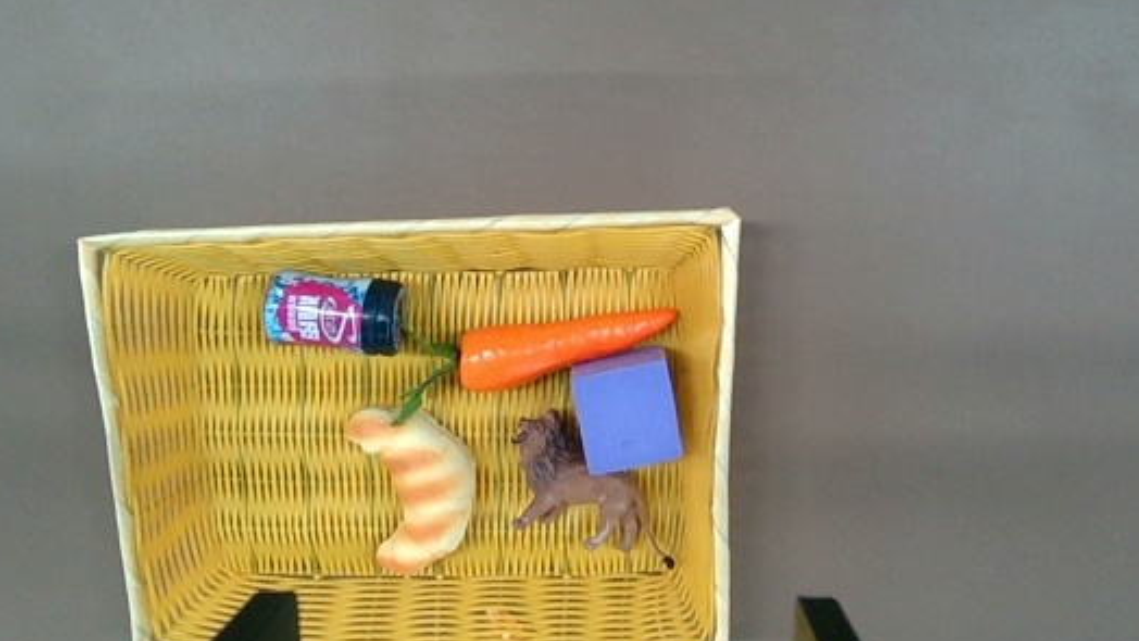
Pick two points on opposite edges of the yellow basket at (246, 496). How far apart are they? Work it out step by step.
Actual size ≈ 38.4 cm
Edge pixels: (109, 461), (726, 439)
Size in the image = √((726 - 109)² + (461 - 439)²) = 617 px
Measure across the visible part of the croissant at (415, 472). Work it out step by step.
Actual size ≈ 9.3 cm
Edge pixels: (404, 424), (437, 559)
Size in the image = √((437 - 404)² + (559 - 424)²) = 139 px
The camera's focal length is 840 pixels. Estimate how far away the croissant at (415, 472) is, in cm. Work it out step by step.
Depth = focal length × actual size / size in the image = 840 × 9.3 / 139 = 56.2 cm
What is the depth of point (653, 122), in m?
0.540
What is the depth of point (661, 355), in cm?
51.3
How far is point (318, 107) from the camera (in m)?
0.542
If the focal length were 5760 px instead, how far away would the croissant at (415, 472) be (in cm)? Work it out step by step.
Depth = focal length × actual size / size in the image = 5760 × 9.3 / 139 = 385.4 cm
